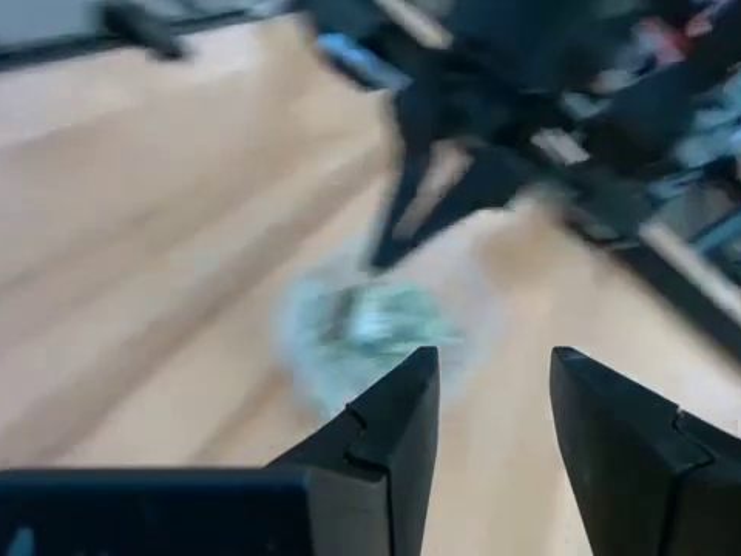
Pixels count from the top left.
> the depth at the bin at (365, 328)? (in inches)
12.2
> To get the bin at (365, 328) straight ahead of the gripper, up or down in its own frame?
down
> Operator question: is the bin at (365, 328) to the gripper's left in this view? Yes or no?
Yes
